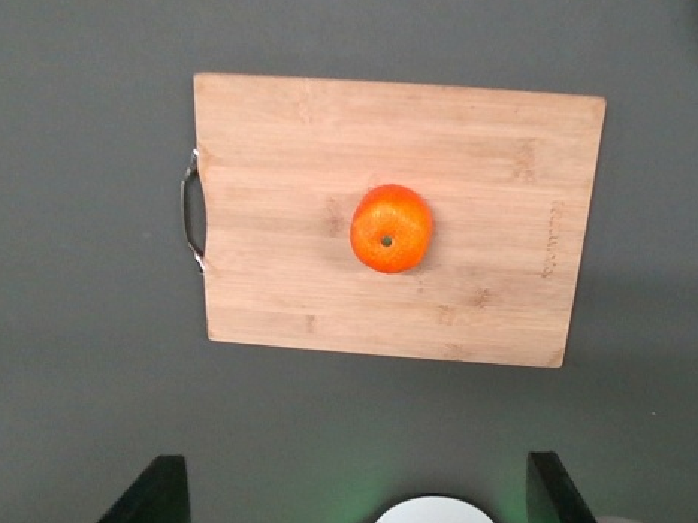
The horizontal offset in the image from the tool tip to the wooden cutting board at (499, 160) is 4 inches right.
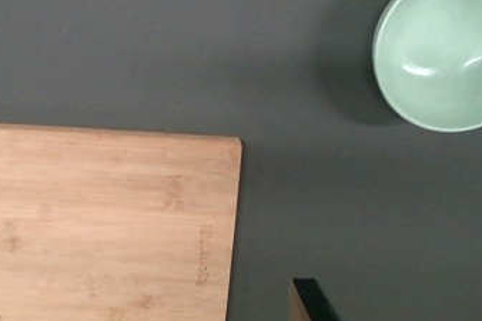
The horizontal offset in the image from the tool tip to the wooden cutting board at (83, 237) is 3 inches left.
